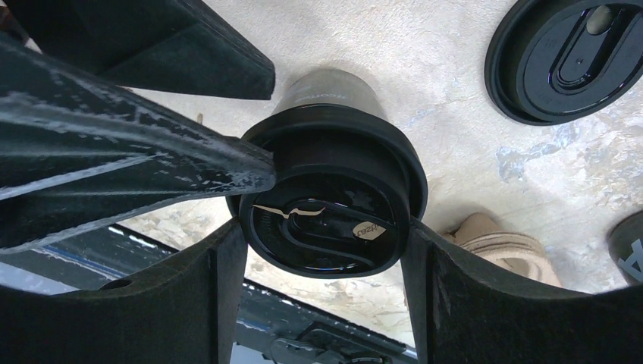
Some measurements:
Question: From where the camera stands, is the spot at pixel (337, 345) or the spot at pixel (151, 22) closer? Tell me briefly.
Answer: Should be the spot at pixel (151, 22).

Question: Of the spot at pixel (603, 217) and the spot at pixel (316, 68), which lies nearer to the camera? Tell me briefly.
Answer: The spot at pixel (316, 68) is closer to the camera.

Question: Estimate the distance between the camera and the spot at pixel (556, 73). Tell me briefly.
Answer: Roughly 7.1 inches from the viewpoint.

Question: From where this photo was taken, how far away is the spot at pixel (490, 106)? Tell me briefly.
Answer: Depth: 8.4 inches.

Question: Depth of the spot at pixel (533, 271) from the viewer? Tell me briefly.
Answer: Estimated at 9.0 inches.

Question: how far between the spot at pixel (151, 22) and the spot at pixel (337, 345)
Tell me briefly.
Answer: Looks like 15.3 inches.

